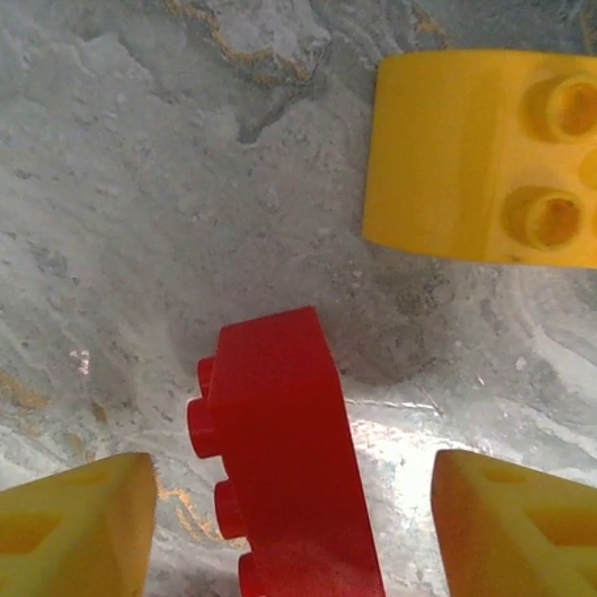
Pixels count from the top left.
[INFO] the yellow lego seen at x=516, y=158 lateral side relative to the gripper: right
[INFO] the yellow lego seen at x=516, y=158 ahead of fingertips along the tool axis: 0.9 cm
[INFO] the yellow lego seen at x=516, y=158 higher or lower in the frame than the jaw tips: higher
